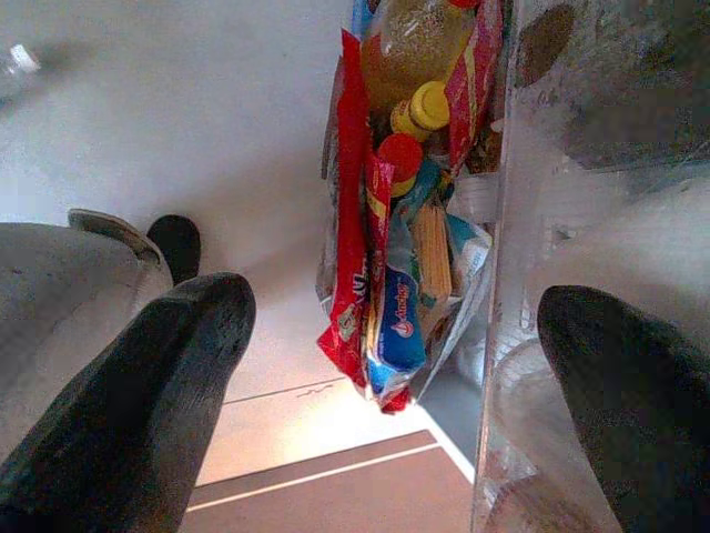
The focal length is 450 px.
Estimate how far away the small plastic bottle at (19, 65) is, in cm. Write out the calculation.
Actual size ≈ 5.1 cm
Edge pixels: (19, 44), (19, 91)
Size in pixels = 91 - 44 = 47 px
Depth = focal length * actual size / size in pixels = 450 * 5.1 / 47 = 48.8 cm
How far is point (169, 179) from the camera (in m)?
0.577
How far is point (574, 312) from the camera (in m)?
0.089
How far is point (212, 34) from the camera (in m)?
0.566
